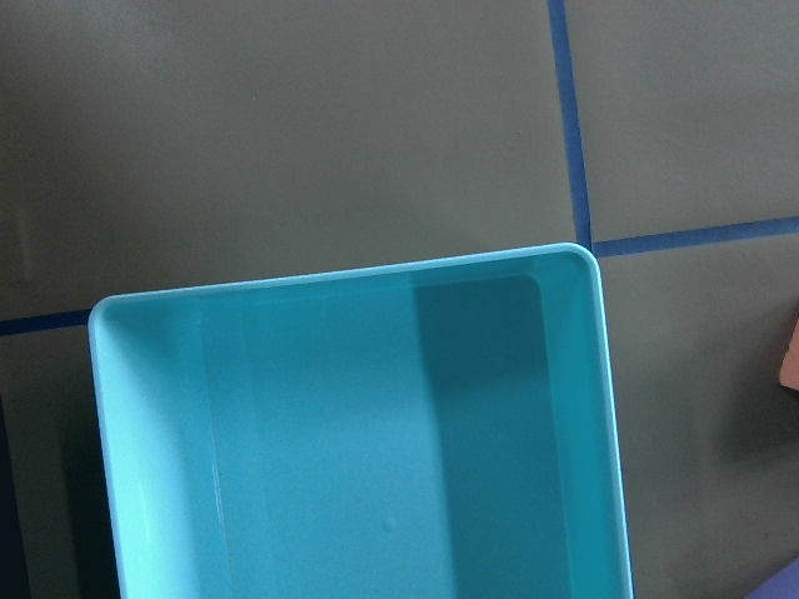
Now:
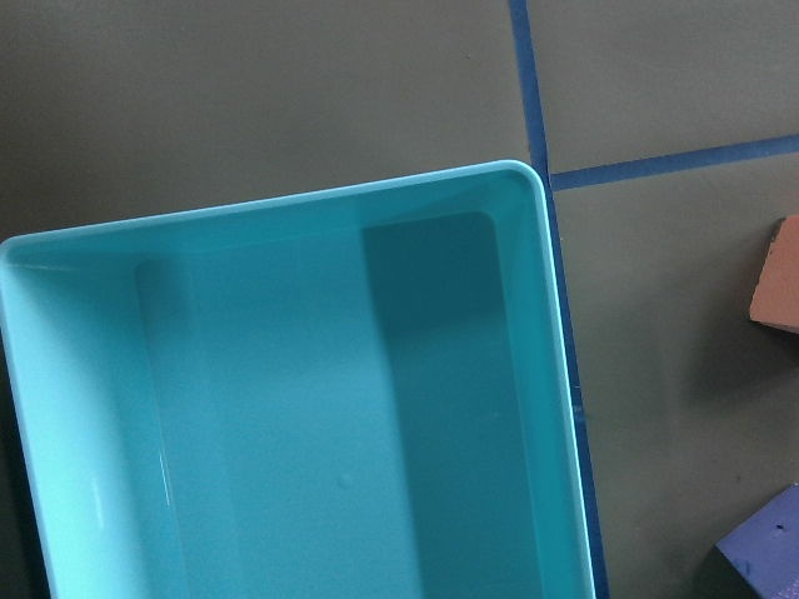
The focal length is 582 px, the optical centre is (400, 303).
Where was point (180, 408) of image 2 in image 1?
[237, 449]
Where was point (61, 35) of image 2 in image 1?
[143, 100]
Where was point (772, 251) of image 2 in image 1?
out of view
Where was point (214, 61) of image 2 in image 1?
[283, 129]
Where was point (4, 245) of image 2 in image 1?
[100, 304]
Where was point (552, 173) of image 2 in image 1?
[595, 241]
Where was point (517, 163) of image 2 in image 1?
[573, 245]
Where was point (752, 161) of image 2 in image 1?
[783, 236]
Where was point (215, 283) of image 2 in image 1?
[275, 333]
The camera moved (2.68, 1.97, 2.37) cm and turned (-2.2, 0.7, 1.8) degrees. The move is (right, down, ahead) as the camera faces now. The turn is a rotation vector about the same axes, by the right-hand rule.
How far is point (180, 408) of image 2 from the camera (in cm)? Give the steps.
In image 1: (237, 449)
Lens distortion: small
With the camera's turn undone = (237, 449) rotated by (2.2, -0.7, -1.8) degrees = (235, 431)
Parallax in x = 235 - 180 = 55 px
Pixels from centre = 235 - 400 = -165 px
Depth = (focal length * move right - pixels from centre * move ahead) / parallax = (582 * 2.68 - (-165) * 2.37) / 55 = (1559.76 - (-391.05)) / 55 = 1950.81 / 55 = 35.5 cm
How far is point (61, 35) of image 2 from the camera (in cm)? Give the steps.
In image 1: (143, 100)
Lens distortion: small
With the camera's turn undone = (143, 100) rotated by (2.2, -0.7, -1.8) degrees = (124, 82)
Parallax in x = 124 - 61 = 63 px
Pixels from centre = 124 - 400 = -276 px
Depth = (focal length * move right - pixels from centre * move ahead) / parallax = (582 * 2.68 - (-276) * 2.37) / 63 = (1559.76 - (-654.12)) / 63 = 2213.88 / 63 = 35.1 cm
